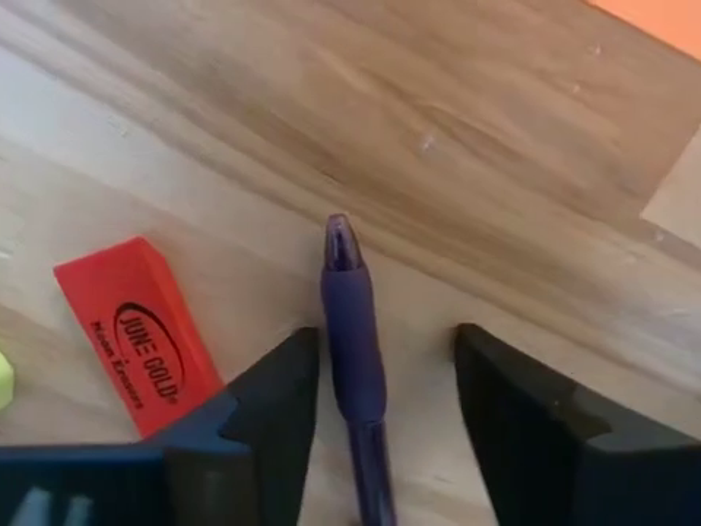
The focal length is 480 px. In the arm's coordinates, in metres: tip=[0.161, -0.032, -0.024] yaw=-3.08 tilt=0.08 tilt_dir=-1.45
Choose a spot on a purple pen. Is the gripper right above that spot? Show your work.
Purple pen: at (355, 367)
Where the gripper would land: (392, 345)
Gap right in the picture ≈ -0.009 m
Gap up in the picture ≈ 0.003 m
Picture right, in the arm's axes = (cos(yaw), sin(yaw)) = (cos(-3.08), sin(-3.08)) = (-0.998, -0.062)
Picture up, in the arm's axes = (-sin(yaw), cos(yaw)) = (0.062, -0.998)
Move = gap right * picture right + gap up * picture up = -0.009 * (-0.998, -0.062) + 0.003 * (0.062, -0.998) = (0.009, -0.002) m
New position = tip + move = (0.161, -0.032) + (0.009, -0.002) = (0.170, -0.034) m
Length of the move = sqrt(0.009^2 + (-0.002)^2) = 0.009 m
Lined up (within 0.02 m)? 0.009 < 0.02, so yes
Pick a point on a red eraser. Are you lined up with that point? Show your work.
Red eraser: at (140, 335)
Where the gripper would land: (392, 345)
Gap right in the picture ≈ -0.052 m
Gap up in the picture ≈ 0.009 m
Picture right, in the arm's axes = (cos(yaw), sin(yaw)) = (cos(-3.08), sin(-3.08)) = (-0.998, -0.062)
Picture up, in the arm's axes = (-sin(yaw), cos(yaw)) = (0.062, -0.998)
Move = gap right * picture right + gap up * picture up = -0.052 * (-0.998, -0.062) + 0.009 * (0.062, -0.998) = (0.052, -0.006) m
New position = tip + move = (0.161, -0.032) + (0.052, -0.006) = (0.213, -0.038) m
Length of the move = sqrt(0.052^2 + (-0.006)^2) = 0.052 m
Lined up (within 0.02 m)? 0.052 >= 0.02, so no
